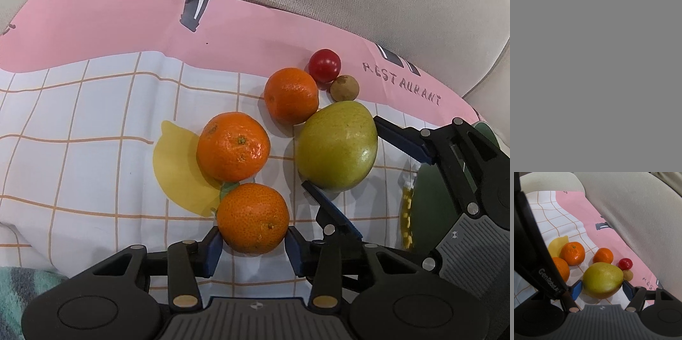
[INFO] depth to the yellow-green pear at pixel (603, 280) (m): 0.120
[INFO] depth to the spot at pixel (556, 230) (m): 0.193
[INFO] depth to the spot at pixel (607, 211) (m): 0.329
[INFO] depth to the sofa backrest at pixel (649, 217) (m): 0.254
